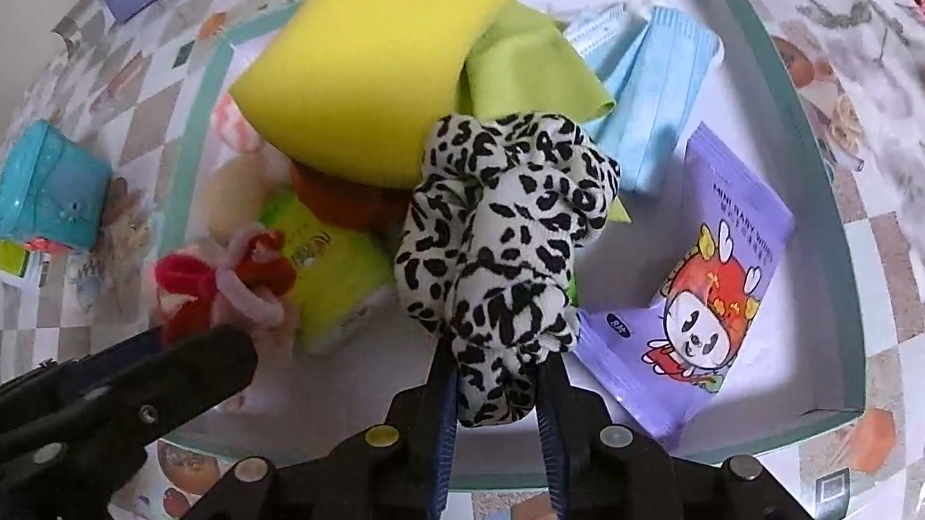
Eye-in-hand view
> Measuring x from the photo's centre, increasing to the left, is the light blue face mask located at (655,64)'s horizontal error positive or negative?
Negative
> If someone wrongly assumed the leopard-print scrunchie located at (507,200) and the light blue face mask located at (655,64) were equally far from the camera, would they underestimate or overestimate how big the light blue face mask located at (655,64) is compared with the leopard-print scrunchie located at (507,200)?
Underestimate
> Is the strip of image to the left of the light blue face mask located at (655,64) narrower than the strip to its right?
No
> If the image were displayed upside down on a monitor, which of the light blue face mask located at (655,64) or the leopard-print scrunchie located at (507,200) would a viewer see further down the screen?
The light blue face mask
